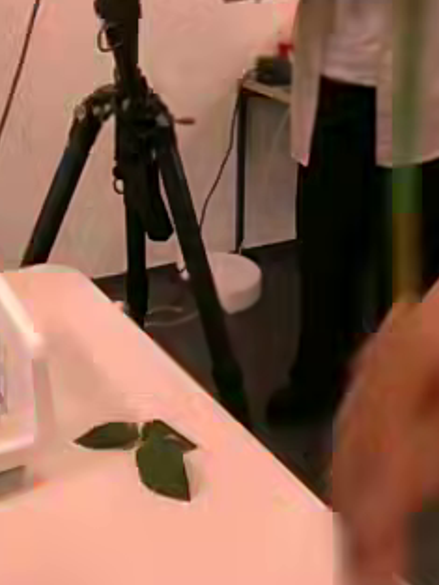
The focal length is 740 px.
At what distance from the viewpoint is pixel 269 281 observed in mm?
2811

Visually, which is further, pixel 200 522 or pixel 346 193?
pixel 346 193

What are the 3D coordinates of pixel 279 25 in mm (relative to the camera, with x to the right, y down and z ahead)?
(207, -929, 2520)

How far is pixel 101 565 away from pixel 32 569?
2.06 inches

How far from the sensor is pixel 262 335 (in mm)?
2420

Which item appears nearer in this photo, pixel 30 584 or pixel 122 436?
pixel 30 584

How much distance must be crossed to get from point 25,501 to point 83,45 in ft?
5.503

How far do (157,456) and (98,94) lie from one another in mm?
690

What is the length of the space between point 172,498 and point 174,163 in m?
0.626

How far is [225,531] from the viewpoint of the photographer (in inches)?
23.79

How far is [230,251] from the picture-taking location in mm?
2962

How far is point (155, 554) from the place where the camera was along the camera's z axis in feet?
1.912

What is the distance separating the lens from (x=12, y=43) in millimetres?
1939

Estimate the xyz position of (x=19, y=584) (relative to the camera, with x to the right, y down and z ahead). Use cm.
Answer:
(-14.9, 21.7, 55.4)

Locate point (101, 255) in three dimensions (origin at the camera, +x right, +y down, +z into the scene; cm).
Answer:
(-39.9, -12.9, 250.5)

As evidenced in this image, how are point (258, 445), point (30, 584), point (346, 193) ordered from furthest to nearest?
1. point (346, 193)
2. point (258, 445)
3. point (30, 584)

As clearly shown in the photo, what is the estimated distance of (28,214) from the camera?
2198 mm

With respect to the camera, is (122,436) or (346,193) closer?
(122,436)

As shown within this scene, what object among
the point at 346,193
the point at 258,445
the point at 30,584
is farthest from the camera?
the point at 346,193

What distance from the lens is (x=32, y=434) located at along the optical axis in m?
0.646

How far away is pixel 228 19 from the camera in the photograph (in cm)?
239.7

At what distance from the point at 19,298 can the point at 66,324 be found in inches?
4.11

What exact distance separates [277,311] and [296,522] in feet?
6.477
